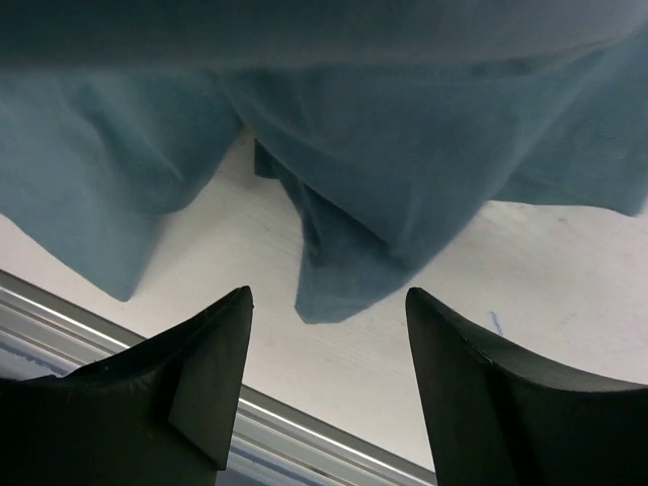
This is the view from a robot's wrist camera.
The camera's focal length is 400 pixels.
How big is the depth gap between the surface at <481, 295> and the surface at <581, 374>? Report lengths in m.
Looks like 0.126 m.

Please tell me the depth of the surface at <6, 199> as seen from the camera. Report lengths in m.
It's about 0.219 m away.

What's the z-distance of the surface at <175, 49> from the camera? Report lengths in m.
The depth is 0.152 m.

Tell me the distance from the viewpoint to the surface at <267, 413>. Report lengths in m.
Somewhere near 0.278 m.

How distant is the surface at <90, 357> from the surface at <581, 374>? Report lengths in m.
Looks like 0.303 m.

